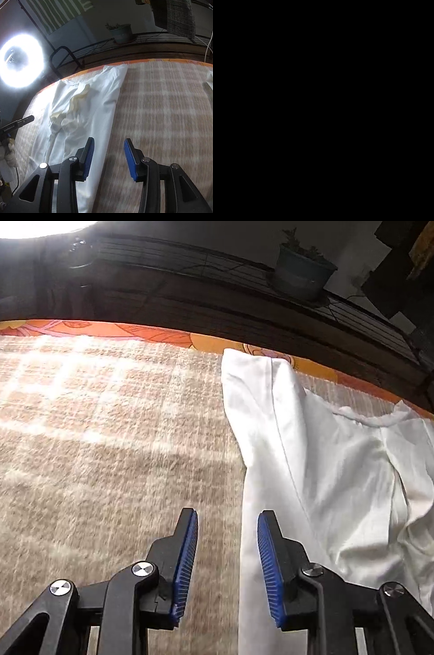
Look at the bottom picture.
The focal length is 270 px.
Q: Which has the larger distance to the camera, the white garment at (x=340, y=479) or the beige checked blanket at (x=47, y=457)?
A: white garment
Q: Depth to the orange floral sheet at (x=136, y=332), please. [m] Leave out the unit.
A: 0.238
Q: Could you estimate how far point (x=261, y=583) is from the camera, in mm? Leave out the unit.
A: 138
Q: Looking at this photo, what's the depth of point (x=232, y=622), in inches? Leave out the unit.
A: 4.9
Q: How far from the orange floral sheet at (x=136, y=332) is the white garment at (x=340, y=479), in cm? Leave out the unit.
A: 21.5
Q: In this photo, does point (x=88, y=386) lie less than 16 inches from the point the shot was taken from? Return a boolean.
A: True
